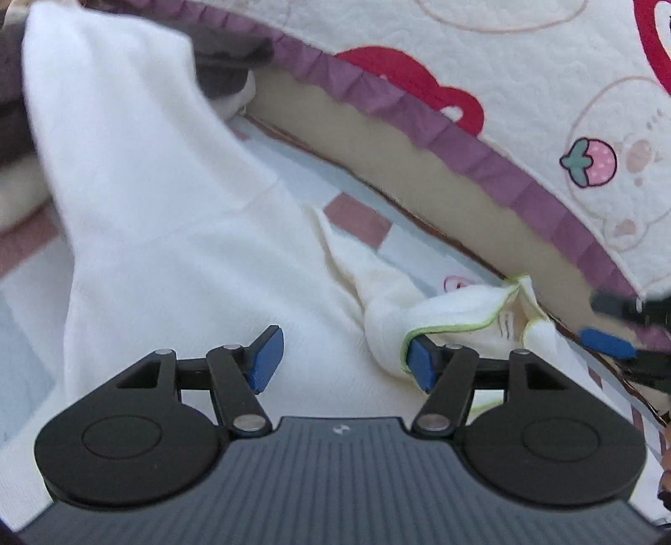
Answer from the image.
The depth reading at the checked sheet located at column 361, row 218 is 15.4 inches.
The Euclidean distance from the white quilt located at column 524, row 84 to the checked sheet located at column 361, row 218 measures 10.6 inches.
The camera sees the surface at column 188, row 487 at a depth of 1.6 inches.
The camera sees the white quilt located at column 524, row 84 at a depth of 10.3 inches.
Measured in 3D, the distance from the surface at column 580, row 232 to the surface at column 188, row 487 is 17.8 inches.
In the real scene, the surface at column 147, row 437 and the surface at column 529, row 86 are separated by 16.4 inches, point to point.
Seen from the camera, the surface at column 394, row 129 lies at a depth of 13.5 inches.
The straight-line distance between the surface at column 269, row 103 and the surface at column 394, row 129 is 6.9 inches.
